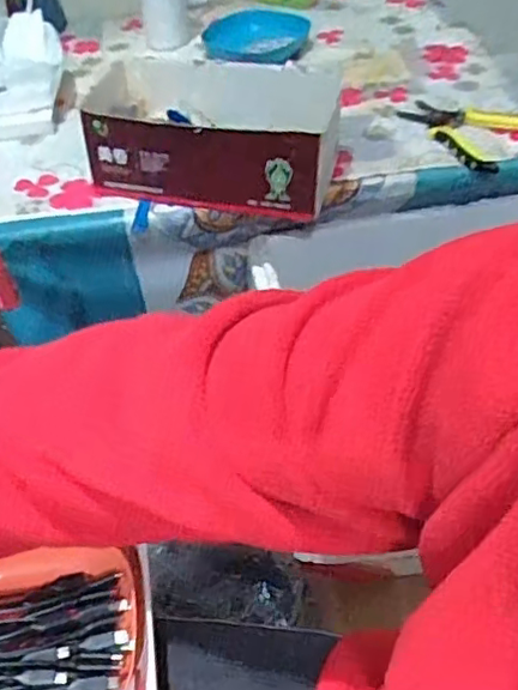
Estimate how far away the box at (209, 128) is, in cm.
74.7
